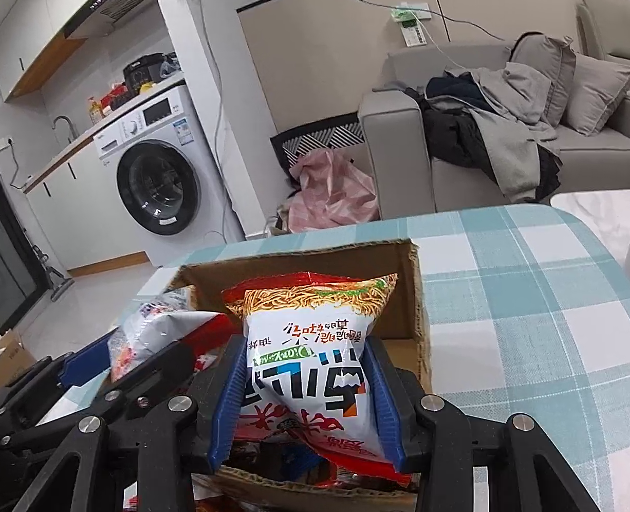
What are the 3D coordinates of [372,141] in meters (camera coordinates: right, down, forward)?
(0.228, -0.449, 1.166)

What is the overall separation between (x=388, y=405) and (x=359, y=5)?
258.7 cm

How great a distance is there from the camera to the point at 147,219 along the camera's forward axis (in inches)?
72.05

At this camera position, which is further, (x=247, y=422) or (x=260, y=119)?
(x=260, y=119)

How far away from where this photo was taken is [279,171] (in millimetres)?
2409

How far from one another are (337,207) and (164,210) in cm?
114.2

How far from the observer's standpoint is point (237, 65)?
71.20 inches

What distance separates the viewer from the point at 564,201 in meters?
0.561

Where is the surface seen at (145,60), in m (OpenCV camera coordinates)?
(-1.210, -1.434, 1.715)

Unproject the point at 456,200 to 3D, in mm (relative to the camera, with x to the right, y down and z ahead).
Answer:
(539, -213, 1110)

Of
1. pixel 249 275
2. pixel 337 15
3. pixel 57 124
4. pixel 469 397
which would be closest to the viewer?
pixel 469 397

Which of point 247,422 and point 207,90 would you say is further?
point 207,90

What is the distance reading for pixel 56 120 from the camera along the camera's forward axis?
229.2cm

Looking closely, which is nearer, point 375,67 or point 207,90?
point 207,90

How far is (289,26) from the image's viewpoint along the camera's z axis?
1957 mm

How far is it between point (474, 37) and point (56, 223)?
3.641 meters

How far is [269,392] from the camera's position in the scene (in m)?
0.099

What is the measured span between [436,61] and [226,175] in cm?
152.3

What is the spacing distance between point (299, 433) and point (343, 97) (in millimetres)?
2519

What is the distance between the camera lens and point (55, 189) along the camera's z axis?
6.515 feet

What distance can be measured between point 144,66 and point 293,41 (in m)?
1.141

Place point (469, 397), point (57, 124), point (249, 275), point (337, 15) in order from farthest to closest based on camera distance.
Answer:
point (57, 124), point (337, 15), point (249, 275), point (469, 397)

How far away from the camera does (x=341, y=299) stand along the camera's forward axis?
4.78 inches
